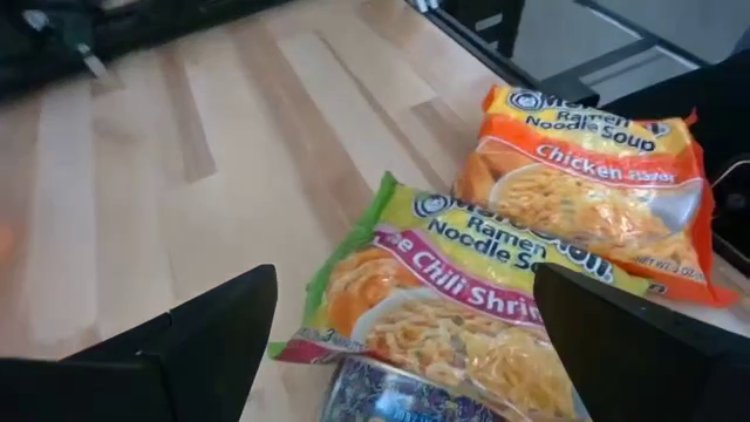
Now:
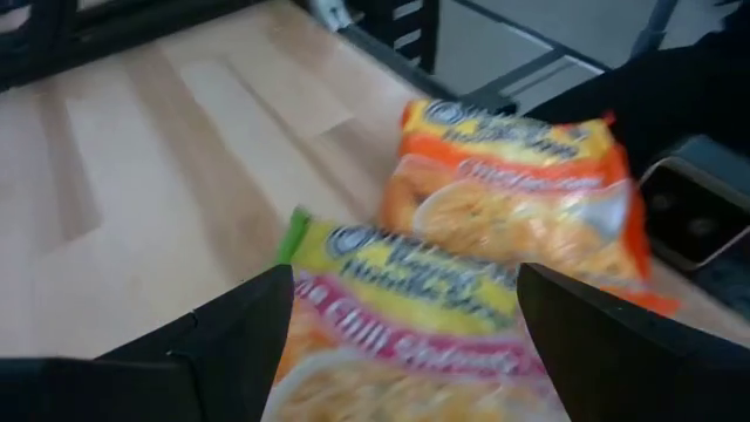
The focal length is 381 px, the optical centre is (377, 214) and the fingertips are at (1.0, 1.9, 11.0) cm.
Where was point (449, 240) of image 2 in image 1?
[520, 215]
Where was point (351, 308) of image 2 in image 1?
[434, 259]
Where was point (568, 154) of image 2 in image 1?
[645, 148]
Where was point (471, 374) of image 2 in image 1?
[532, 322]
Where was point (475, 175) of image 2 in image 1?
[551, 159]
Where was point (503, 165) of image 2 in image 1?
[579, 153]
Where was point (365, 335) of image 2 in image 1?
[445, 281]
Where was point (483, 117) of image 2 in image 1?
[563, 107]
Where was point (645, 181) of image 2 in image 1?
[721, 179]
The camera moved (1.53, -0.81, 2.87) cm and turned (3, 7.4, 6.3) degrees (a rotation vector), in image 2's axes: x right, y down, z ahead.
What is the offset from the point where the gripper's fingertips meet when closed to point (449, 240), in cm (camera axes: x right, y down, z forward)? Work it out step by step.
Match in image 1: (520, 215)
Lens distortion: small
Without the rotation = (520, 215) rotated by (-3, -7.4, -6.3) degrees = (467, 222)
Shift in x = 467 - 449 = 18 px
Pixels from centre = 467 - 377 = 90 px
Depth = (focal length · move right - pixels from centre · move ahead) / shift = (381 · 1.53 - 90 · 2.87) / 18 = (582.93 - 258.3) / 18 = 324.63 / 18 = 18.0 cm
Right of the camera = (x - centre x) · depth / focal length = (449 - 377) · 18.0 / 381 = 3.4 cm
Down from the camera = (y - centre y) · depth / focal length = (240 - 214) · 18.0 / 381 = 1.2 cm
From the fingertips = (right, down, depth) - fingertips = (3.4, 1.2, 18.0) - (1.0, 1.9, 11.0) = (2.4, -0.7, 7.0) cm
Would the fingertips close on that exact spot? no
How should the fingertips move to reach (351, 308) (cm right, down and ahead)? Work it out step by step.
Match in image 1: (434, 259)
Lens distortion: small
Without the rotation = (434, 259) rotated by (-3, -7.4, -6.3) degrees = (390, 275)
Shift in x = 390 - 351 = 39 px
Pixels from centre = 390 - 377 = 13 px
Depth = (focal length · move right - pixels from centre · move ahead) / shift = (381 · 1.53 - 13 · 2.87) / 39 = (582.93 - 37.31) / 39 = 545.62 / 39 = 14.0 cm
Right of the camera = (x - centre x) · depth / focal length = (351 - 377) · 14.0 / 381 = -1.0 cm
Down from the camera = (y - centre y) · depth / focal length = (308 - 214) · 14.0 / 381 = 3.5 cm
From the fingertips = (right, down, depth) - fingertips = (-1.0, 3.5, 14.0) - (1.0, 1.9, 11.0) = (-2.0, 1.6, 3.0) cm
Would the fingertips close on that exact spot? no
